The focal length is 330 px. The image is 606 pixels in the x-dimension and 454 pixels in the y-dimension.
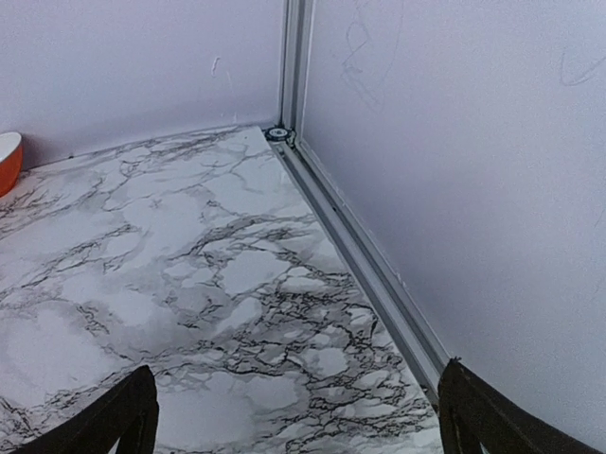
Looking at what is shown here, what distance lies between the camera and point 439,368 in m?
0.213

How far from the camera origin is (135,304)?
0.228 meters

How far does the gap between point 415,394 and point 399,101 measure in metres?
0.239

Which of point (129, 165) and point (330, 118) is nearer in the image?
point (129, 165)

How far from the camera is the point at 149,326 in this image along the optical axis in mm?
215

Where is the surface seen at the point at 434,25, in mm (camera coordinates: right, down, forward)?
(106, -152, 202)

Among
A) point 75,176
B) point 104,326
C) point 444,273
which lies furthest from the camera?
point 75,176

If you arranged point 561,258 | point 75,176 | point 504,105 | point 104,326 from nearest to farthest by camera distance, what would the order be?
point 561,258 → point 504,105 → point 104,326 → point 75,176

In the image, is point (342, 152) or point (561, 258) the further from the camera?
point (342, 152)

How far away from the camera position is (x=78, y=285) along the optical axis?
23.3cm

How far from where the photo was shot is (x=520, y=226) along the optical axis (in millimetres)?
175

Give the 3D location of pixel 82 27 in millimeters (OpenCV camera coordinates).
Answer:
(-270, -250, 302)

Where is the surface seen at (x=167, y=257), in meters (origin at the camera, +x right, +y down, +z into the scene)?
(-0.110, 0.029, 0.265)

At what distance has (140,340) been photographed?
0.206 metres

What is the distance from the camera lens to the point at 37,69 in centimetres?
30.6

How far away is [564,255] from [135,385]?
21.6 cm

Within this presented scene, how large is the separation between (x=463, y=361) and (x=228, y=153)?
343mm

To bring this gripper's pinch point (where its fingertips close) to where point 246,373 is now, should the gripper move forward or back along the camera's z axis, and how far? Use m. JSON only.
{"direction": "forward", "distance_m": 0.104}

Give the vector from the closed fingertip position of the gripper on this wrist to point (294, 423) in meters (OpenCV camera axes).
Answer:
(-0.002, 0.069, 0.080)

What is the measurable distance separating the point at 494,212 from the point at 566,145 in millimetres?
73

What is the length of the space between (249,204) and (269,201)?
0.80 inches

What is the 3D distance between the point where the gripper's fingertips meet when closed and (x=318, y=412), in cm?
10.9

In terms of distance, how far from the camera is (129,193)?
1.072 ft

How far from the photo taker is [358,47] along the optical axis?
1.005 ft

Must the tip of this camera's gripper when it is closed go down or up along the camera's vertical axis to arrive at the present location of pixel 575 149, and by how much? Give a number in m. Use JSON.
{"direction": "up", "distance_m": 0.092}

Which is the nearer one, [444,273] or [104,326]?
[104,326]

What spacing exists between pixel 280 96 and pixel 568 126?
412 mm
